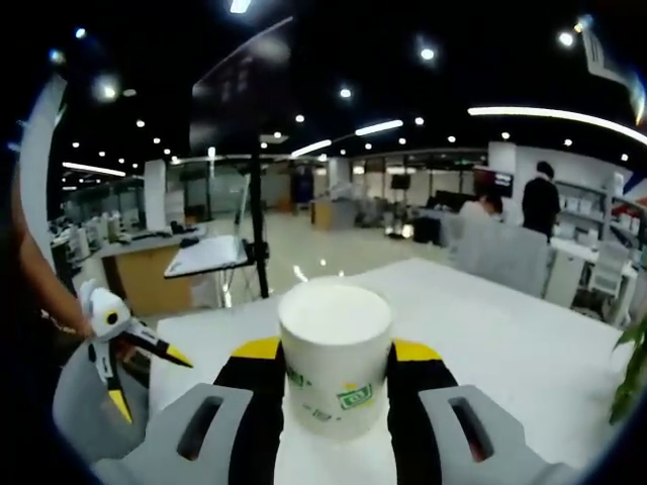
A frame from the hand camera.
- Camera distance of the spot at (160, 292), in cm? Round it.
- Somewhere near 150cm.
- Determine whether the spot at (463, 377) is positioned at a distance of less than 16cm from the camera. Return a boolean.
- false
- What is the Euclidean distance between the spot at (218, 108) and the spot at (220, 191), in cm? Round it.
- About 567cm.
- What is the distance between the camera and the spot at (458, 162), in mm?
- Its depth is about 4390mm.
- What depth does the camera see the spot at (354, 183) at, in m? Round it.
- I'd say 5.48m.
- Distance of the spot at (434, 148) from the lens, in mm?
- 4648mm.
